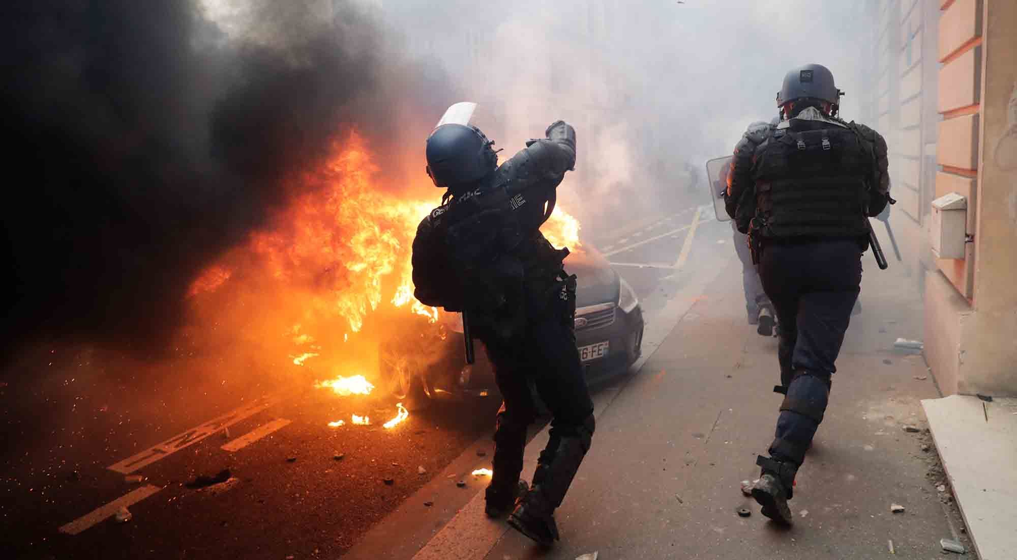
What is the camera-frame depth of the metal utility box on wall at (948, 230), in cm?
446.5
